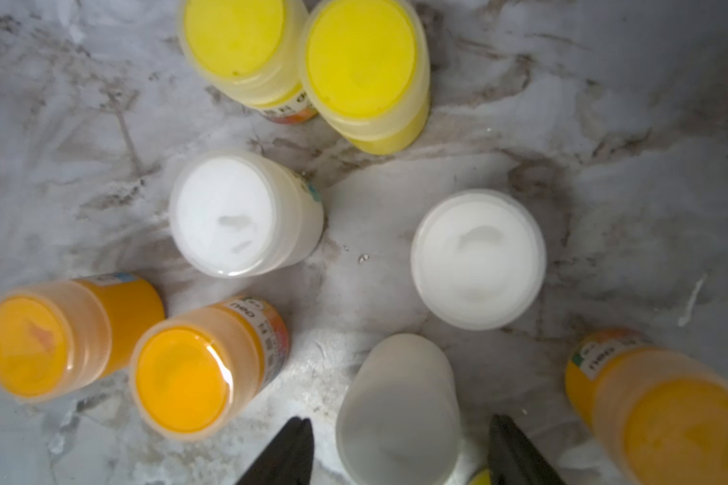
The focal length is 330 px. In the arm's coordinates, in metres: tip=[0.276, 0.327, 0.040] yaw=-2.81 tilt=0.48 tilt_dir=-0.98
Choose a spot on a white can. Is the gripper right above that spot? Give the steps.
White can: at (398, 391)
Where the gripper would land: (402, 432)
Offset right in the picture ≈ 0.000 m
Offset up in the picture ≈ 0.015 m
Picture right, in the arm's axes = (cos(yaw), sin(yaw)) = (cos(-2.81), sin(-2.81)) = (-0.946, -0.326)
Picture up, in the arm's axes = (-sin(yaw), cos(yaw)) = (0.326, -0.946)
Move = offset right × picture right + offset up × picture up = 0.000 × (-0.946, -0.326) + 0.015 × (0.326, -0.946) = (0.005, -0.014) m
Goal = tip + move = (0.276, 0.327) + (0.005, -0.014) = (0.281, 0.313) m
Length of the move = √(0.005² + (-0.014)²) = 0.015 m
Lined up (within 0.02 m)? 0.015 < 0.02, so yes
